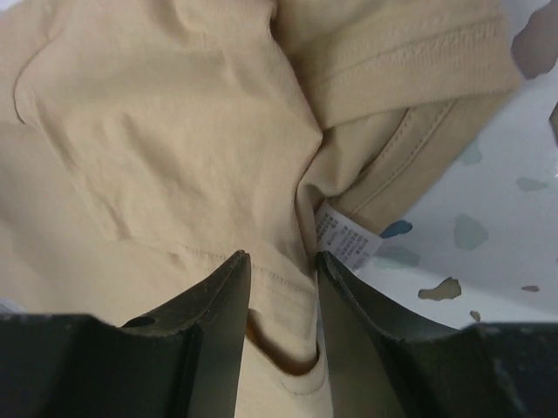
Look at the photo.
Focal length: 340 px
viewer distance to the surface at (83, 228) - 27.7 centimetres
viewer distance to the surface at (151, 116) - 16.4 centimetres
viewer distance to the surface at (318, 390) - 21.7 centimetres
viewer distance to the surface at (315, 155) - 13.3 centimetres
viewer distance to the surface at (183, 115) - 15.5 centimetres
